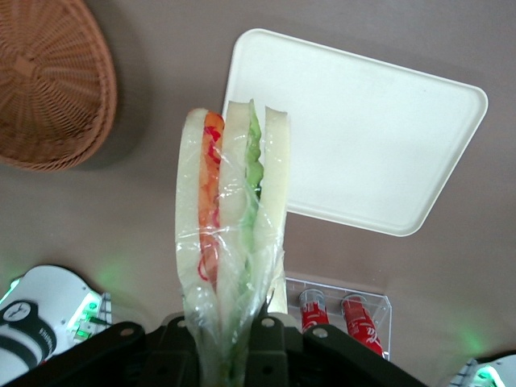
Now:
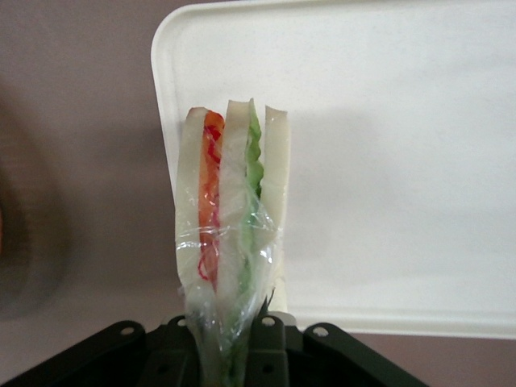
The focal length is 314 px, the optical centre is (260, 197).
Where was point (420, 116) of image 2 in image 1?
[350, 111]
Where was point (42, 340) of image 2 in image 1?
[103, 188]
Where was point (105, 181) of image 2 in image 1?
[184, 99]
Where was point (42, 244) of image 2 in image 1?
[130, 126]
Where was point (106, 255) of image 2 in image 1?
[168, 143]
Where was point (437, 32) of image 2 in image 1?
[365, 76]
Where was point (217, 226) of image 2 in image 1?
moved
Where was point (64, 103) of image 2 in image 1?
[178, 51]
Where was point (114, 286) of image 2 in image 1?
[165, 162]
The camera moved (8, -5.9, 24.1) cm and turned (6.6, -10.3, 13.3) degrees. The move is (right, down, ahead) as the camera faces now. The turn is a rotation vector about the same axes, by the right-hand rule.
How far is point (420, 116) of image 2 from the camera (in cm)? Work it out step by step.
Match in image 1: (350, 111)
Lens distortion: small
Corrected for the turn = (350, 111) rotated by (-6.6, 10.3, -13.3) degrees = (391, 119)
Shift in x = 391 - 420 = -29 px
Pixels from centre = 391 - 260 = 131 px
Depth = (focal length * move right - pixels from centre * move ahead) / shift = (314 * 8 - 131 * 24.1) / (-29) = (2512 - 3157.1) / (-29) = -645.1 / (-29) = 22.2 cm
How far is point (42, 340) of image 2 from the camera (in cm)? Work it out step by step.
Match in image 1: (103, 188)
Lens distortion: small
Corrected for the turn = (103, 188) rotated by (-6.6, 10.3, -13.3) degrees = (173, 251)
Shift in x = 173 - 42 = 131 px
Pixels from centre = 173 - 260 = -87 px
Depth = (focal length * move right - pixels from centre * move ahead) / shift = (314 * 8 - (-87) * 24.1) / 131 = (2512 - (-2096.7)) / 131 = 4608.7 / 131 = 35.2 cm
